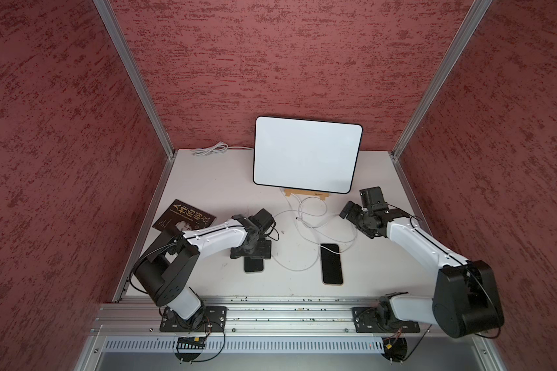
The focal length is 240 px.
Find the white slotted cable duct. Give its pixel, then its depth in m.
(113, 344), 0.710 m
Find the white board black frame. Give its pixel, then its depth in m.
(320, 155), 0.967 m
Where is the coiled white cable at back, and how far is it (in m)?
(198, 152), 1.195 m
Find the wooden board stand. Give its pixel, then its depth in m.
(322, 195), 1.011 m
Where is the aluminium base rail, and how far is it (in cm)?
(264, 315), 77.0 cm
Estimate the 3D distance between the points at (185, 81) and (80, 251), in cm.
69.7
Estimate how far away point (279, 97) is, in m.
1.022
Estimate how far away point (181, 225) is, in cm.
95.1
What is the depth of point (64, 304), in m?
0.635
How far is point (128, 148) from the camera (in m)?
0.921
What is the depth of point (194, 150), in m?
1.209
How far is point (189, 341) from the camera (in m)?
0.726
